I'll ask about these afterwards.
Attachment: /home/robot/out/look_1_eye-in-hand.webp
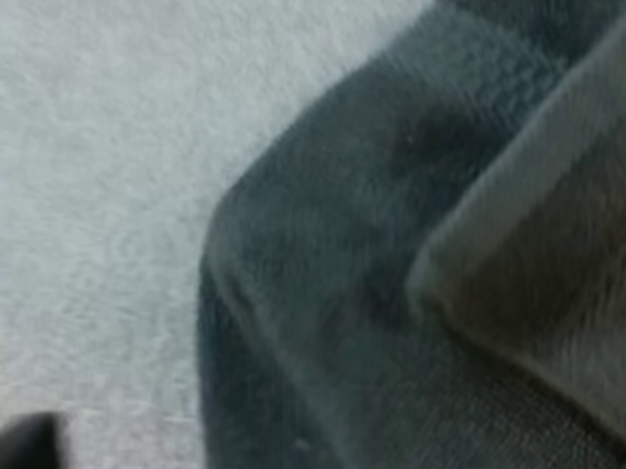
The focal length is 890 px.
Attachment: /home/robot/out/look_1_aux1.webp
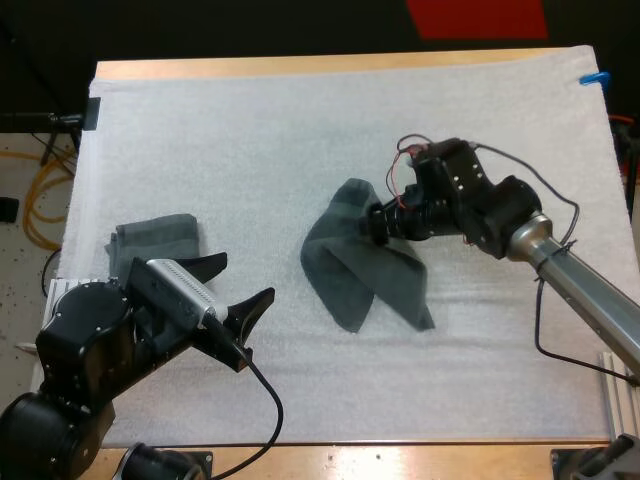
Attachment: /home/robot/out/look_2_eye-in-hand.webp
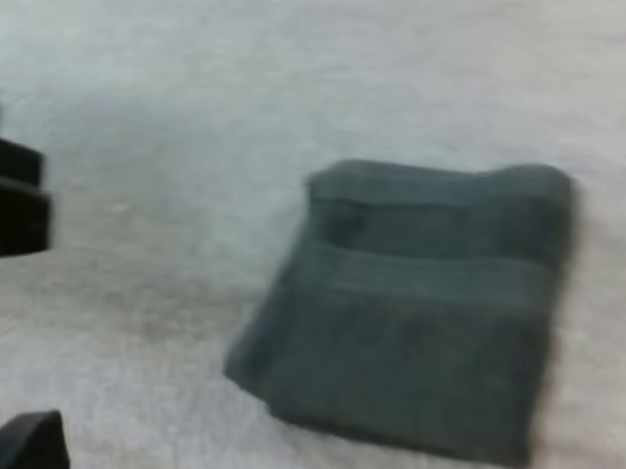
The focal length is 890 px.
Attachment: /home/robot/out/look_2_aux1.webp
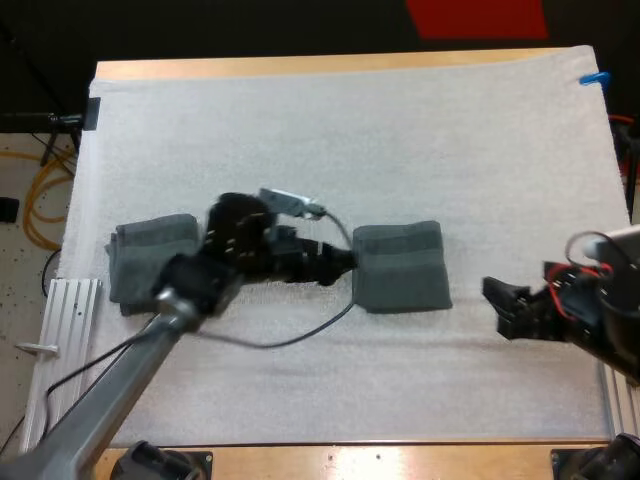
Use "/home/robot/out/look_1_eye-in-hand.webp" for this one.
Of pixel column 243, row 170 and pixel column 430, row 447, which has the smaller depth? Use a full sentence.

When pixel column 243, row 170 and pixel column 430, row 447 are compared by distance to the camera, the closer is pixel column 430, row 447.

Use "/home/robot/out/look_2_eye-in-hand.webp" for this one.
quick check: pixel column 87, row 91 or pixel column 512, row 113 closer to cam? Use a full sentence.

Pixel column 87, row 91 and pixel column 512, row 113 differ in depth, and the closer of them is pixel column 512, row 113.

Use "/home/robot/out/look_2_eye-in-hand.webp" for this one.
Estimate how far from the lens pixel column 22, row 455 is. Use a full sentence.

The distance between the lens and pixel column 22, row 455 is 95mm.

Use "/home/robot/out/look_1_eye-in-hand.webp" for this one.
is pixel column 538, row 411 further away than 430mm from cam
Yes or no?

No.

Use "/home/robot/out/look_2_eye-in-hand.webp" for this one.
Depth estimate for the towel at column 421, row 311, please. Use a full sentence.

From the lens, the towel at column 421, row 311 is about 445mm away.

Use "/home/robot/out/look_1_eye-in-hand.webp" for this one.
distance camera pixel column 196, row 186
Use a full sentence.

The distance between the lens and pixel column 196, row 186 is 319mm.

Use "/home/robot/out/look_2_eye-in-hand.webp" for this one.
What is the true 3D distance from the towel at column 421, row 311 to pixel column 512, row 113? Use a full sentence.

The Euclidean distance from the towel at column 421, row 311 to pixel column 512, row 113 measures 120mm.

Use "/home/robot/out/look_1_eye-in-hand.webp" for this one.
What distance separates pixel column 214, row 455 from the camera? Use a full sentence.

The estimated depth of pixel column 214, row 455 from the camera is 297mm.

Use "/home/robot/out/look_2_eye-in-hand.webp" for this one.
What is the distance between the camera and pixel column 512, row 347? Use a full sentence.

From the lens, pixel column 512, row 347 is about 422mm away.

